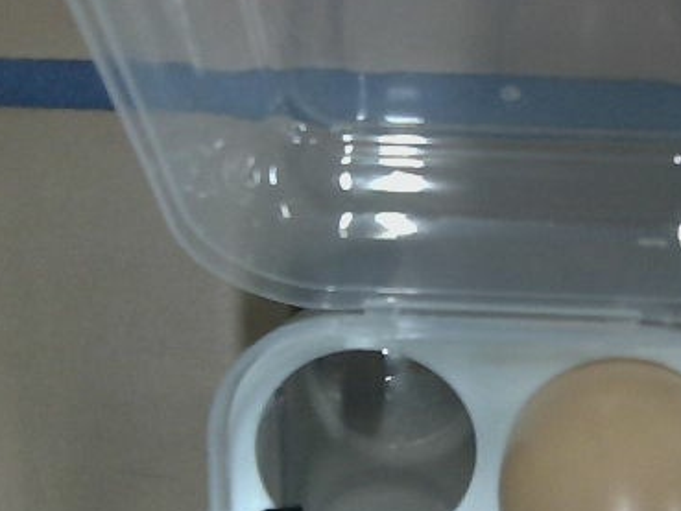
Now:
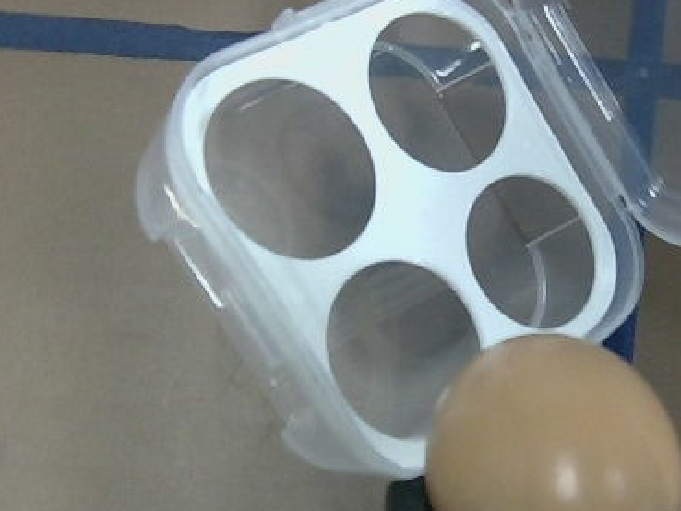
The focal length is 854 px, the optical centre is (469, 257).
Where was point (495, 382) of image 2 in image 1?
moved
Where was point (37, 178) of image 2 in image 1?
out of view
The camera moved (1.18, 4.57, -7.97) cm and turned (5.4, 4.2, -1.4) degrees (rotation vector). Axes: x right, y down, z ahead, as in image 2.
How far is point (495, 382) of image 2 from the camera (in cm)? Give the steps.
Same point in image 1: it moved, so can't triangulate
Estimated depth ≈ 14.2 cm
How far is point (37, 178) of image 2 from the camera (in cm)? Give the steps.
Same point in image 1: out of view, so can't triangulate
Estimated depth ≈ 25.1 cm
